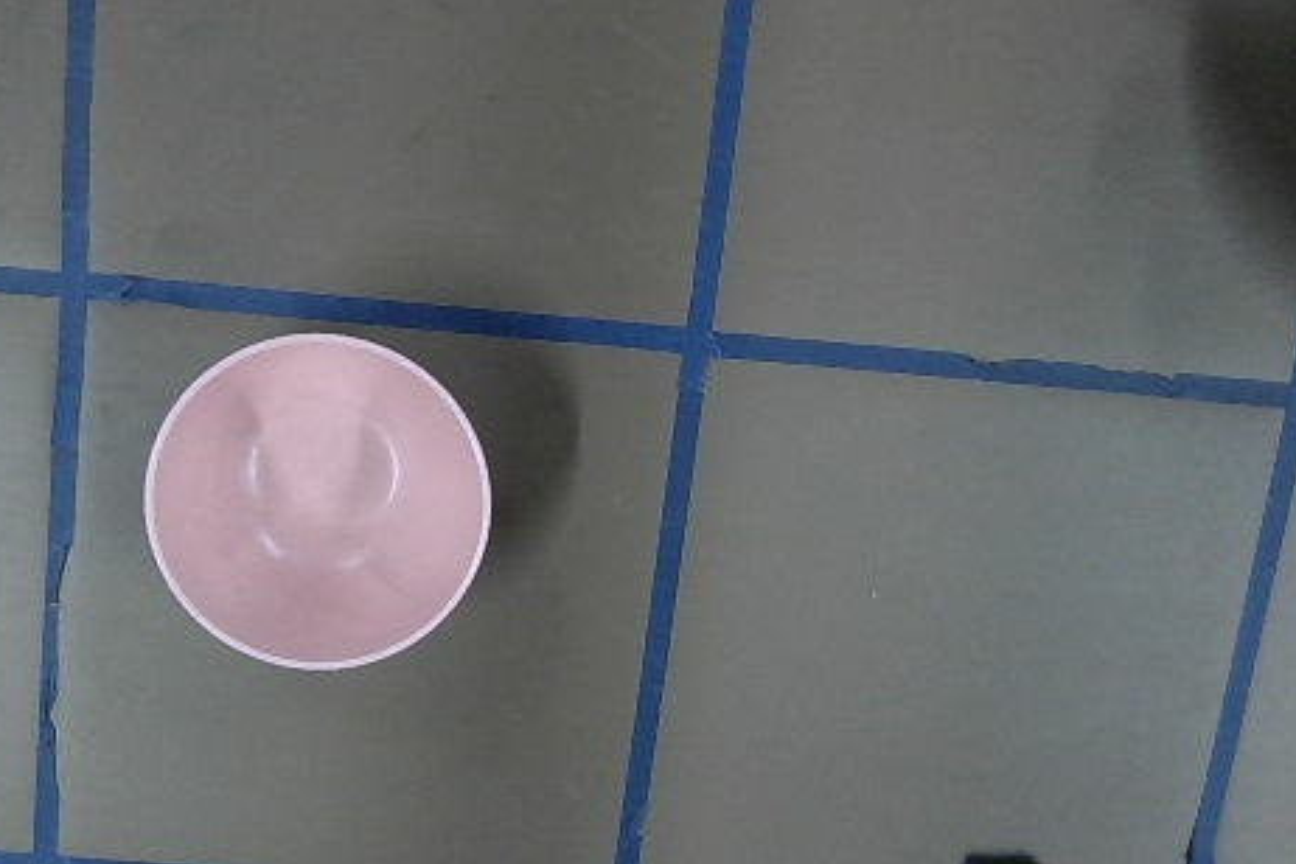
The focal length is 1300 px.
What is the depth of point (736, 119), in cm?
48.3
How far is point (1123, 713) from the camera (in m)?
0.530
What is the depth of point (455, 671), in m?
0.523
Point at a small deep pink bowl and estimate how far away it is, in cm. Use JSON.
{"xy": [315, 489], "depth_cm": 50.4}
